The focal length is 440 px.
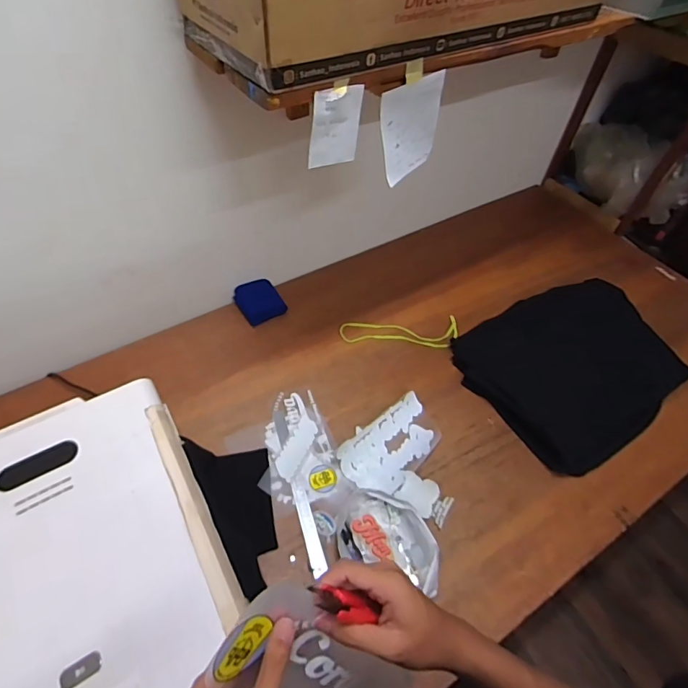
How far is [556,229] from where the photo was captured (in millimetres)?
1410

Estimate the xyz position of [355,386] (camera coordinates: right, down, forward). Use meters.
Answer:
(0.025, 0.096, 1.051)

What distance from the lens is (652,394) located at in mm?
1094

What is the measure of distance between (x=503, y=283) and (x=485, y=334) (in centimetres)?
36.0

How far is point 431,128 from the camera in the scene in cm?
68.1

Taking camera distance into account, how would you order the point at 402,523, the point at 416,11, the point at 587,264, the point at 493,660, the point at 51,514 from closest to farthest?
1. the point at 493,660
2. the point at 416,11
3. the point at 51,514
4. the point at 402,523
5. the point at 587,264

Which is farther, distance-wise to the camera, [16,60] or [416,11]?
[16,60]

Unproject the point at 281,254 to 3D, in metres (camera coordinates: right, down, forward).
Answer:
(-0.183, -0.264, 1.230)

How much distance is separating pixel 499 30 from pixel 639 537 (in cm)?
183.0

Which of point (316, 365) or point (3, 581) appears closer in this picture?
point (3, 581)

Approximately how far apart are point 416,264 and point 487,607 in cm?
86.6

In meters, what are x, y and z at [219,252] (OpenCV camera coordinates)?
(-0.320, -0.237, 1.079)

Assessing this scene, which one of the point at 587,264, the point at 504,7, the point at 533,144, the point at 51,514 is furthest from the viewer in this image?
the point at 533,144

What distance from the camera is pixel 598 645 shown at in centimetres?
152.1

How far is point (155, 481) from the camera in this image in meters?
0.697

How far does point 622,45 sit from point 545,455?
1199 mm

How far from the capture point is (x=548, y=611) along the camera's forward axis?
5.130ft

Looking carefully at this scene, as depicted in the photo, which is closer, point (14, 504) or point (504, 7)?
point (504, 7)

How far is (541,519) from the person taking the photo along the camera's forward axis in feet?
3.027

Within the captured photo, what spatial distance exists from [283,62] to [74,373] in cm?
85.5

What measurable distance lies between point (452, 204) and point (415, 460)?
1.025 m

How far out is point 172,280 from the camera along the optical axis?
3.429ft

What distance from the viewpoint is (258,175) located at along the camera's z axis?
1.033 meters
